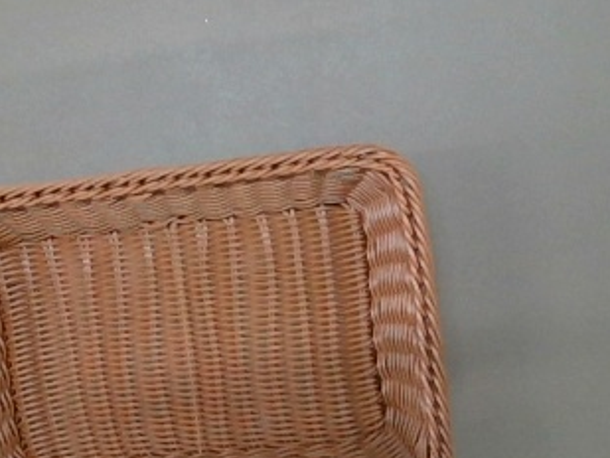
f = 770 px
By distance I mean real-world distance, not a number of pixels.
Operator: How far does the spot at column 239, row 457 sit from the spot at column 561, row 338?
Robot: Estimated: 24.4 centimetres.
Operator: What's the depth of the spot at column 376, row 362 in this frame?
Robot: Depth: 55.2 centimetres.
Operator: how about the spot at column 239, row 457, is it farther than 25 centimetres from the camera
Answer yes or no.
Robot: Yes.
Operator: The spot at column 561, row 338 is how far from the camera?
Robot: I'd say 56.3 centimetres.
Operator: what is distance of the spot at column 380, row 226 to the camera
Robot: 52.6 centimetres from the camera.
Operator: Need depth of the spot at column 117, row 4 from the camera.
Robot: Its depth is about 53.6 centimetres.
